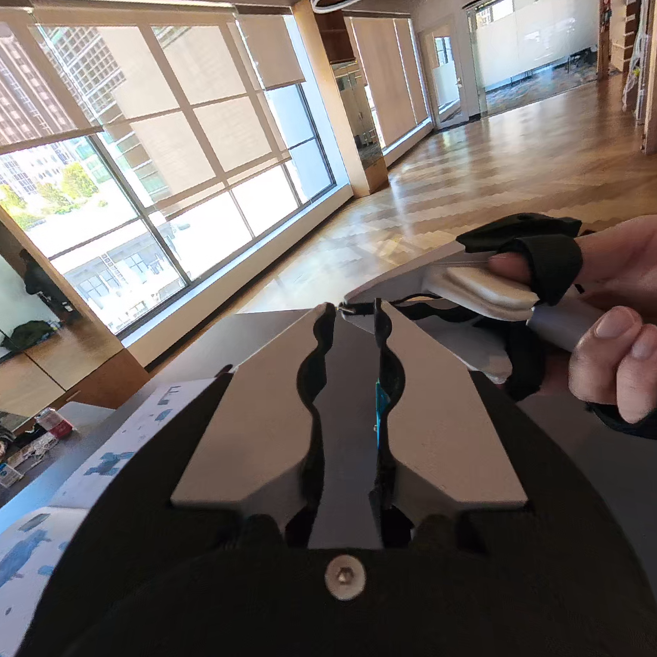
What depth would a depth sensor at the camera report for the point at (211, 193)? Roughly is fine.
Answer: 433 cm.
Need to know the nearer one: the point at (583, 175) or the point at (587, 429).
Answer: The point at (587, 429).
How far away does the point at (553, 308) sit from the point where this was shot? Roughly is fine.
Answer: 16 cm.
